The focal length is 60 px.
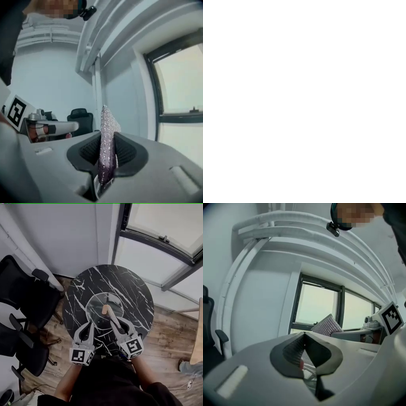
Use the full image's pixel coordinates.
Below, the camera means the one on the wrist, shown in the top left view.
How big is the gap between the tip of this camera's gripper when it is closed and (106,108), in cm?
4.2

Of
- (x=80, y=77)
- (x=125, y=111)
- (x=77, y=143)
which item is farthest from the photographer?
(x=80, y=77)

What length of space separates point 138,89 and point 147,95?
0.315 ft

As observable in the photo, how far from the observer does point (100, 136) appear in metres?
0.096

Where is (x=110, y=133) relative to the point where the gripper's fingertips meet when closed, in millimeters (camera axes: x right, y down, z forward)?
(8, 4, -10)

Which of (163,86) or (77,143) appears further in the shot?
(163,86)

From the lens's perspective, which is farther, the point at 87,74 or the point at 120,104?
the point at 87,74

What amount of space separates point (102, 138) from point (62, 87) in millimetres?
1418

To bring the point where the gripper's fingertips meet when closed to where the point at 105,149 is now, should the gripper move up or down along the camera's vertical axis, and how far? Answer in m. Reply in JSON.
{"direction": "down", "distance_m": 0.022}

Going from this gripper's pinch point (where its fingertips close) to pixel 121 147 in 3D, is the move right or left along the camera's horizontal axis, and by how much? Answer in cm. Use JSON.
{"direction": "right", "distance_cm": 2.1}

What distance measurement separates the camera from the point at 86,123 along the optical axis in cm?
114.5

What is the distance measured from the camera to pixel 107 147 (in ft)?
0.267

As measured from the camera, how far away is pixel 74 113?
3.672 ft

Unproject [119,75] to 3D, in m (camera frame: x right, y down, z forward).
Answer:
(0.253, -0.374, 0.772)

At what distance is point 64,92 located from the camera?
1.190 meters

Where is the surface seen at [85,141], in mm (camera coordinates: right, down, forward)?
(-21, 49, 66)

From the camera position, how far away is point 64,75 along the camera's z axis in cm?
121.6

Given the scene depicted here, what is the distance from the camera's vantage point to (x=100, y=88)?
37.94 inches

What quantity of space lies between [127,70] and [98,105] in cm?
64.8

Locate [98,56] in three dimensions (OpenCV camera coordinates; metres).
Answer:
(-0.084, -0.847, 0.988)

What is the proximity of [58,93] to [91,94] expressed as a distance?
713 millimetres

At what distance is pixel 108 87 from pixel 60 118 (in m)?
1.134

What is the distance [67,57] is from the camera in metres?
1.274

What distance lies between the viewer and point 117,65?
79.7 cm

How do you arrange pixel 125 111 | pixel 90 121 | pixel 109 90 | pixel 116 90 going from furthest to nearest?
pixel 90 121
pixel 109 90
pixel 116 90
pixel 125 111

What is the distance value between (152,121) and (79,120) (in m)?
1.183

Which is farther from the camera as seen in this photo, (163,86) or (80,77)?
(80,77)
